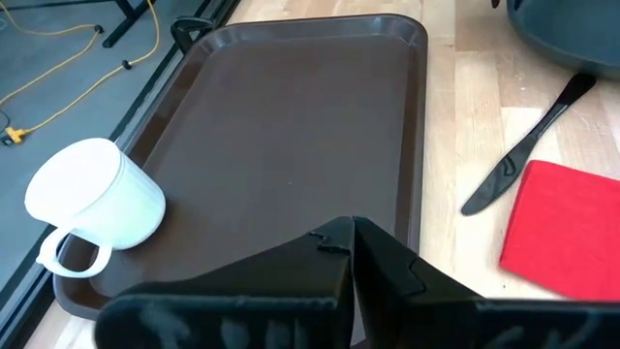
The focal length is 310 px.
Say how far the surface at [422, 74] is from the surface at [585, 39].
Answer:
~20.2 cm
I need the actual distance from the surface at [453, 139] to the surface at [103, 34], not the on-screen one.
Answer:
~350.3 cm
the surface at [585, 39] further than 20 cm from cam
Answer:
yes
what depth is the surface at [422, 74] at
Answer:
~37.7 cm
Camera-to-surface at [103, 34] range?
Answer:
~285.1 cm
